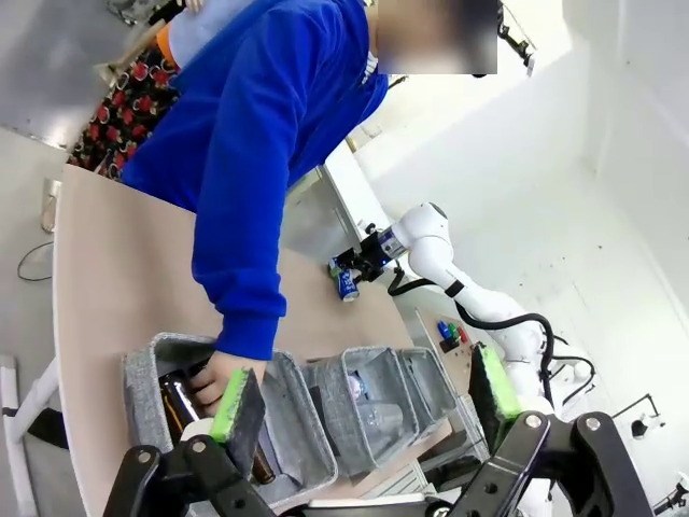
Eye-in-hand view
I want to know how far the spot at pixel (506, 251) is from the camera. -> Around 347.2 cm.
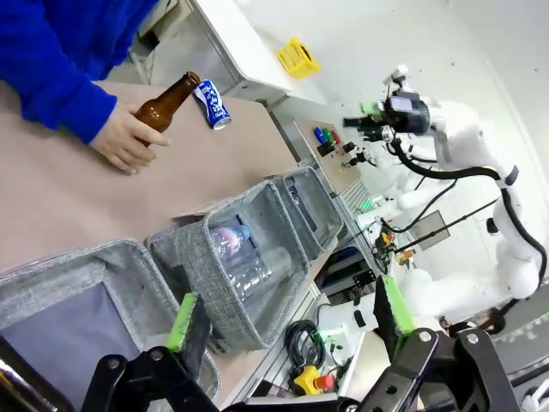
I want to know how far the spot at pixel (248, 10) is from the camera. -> Around 206.5 cm.
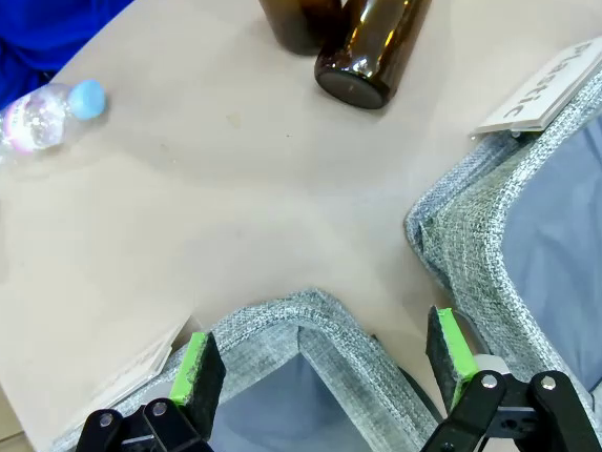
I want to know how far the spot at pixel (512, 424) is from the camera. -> Around 8.2 cm.
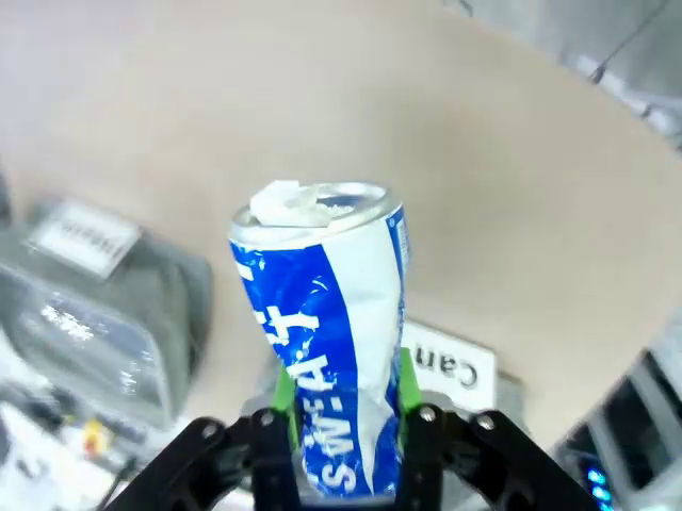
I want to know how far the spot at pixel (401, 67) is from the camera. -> Around 27.4 cm.
